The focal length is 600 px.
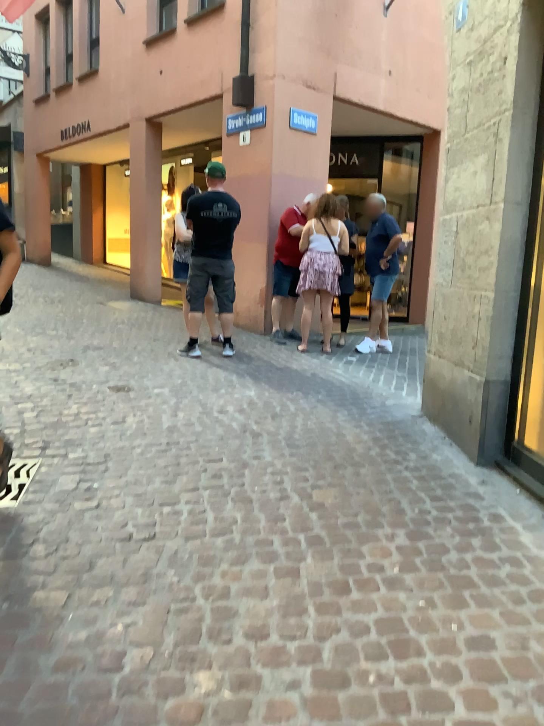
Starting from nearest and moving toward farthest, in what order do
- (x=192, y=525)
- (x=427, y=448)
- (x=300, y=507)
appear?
(x=192, y=525) < (x=300, y=507) < (x=427, y=448)

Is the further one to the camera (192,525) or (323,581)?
(192,525)

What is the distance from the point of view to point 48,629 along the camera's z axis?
1.80m

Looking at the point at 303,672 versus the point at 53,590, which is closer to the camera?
the point at 303,672

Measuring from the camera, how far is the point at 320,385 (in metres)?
4.82

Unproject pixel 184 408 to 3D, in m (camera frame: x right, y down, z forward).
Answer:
(-0.59, 0.36, 4.08)

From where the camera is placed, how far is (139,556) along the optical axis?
87.7 inches

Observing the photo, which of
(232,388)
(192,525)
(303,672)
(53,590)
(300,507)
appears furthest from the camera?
(232,388)

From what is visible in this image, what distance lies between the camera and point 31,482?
9.34ft

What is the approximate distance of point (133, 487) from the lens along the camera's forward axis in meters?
2.82

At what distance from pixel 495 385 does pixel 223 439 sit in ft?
5.03

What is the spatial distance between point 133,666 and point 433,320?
2875mm

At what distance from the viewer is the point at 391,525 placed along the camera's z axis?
2561 millimetres

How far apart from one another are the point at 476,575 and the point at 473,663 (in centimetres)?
51

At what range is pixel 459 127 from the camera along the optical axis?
356 cm

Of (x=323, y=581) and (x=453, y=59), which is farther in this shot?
(x=453, y=59)

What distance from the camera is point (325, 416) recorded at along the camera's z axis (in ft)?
13.3

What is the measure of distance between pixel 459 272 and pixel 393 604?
216 centimetres

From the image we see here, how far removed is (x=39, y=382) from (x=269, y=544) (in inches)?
110

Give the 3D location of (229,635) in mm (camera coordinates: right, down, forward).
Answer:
(-124, 840, 1806)

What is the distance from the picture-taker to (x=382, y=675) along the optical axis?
5.46 feet

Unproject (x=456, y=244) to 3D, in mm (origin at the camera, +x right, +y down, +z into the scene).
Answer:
(1109, -664, 3604)

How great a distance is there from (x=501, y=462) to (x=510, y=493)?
277 millimetres
